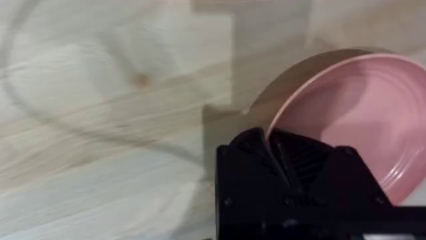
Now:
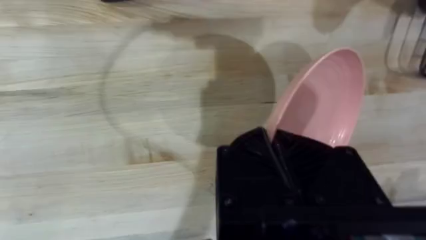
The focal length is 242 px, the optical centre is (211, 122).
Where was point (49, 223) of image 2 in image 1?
out of view
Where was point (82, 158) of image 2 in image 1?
out of view
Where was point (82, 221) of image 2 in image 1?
out of view
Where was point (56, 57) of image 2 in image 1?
out of view
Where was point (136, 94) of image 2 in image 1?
out of view
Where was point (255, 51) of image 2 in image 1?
out of view
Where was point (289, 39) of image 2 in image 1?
out of view
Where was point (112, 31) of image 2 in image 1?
out of view
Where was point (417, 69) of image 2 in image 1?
out of view
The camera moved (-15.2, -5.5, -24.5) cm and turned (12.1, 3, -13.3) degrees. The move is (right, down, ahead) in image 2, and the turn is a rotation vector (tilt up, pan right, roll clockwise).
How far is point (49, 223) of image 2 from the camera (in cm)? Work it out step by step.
Match in image 1: out of view, so can't triangulate
Depth by eye ~ 42.8 cm
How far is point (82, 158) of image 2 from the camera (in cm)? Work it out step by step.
Match in image 1: out of view, so can't triangulate
Depth by eye ~ 41.0 cm
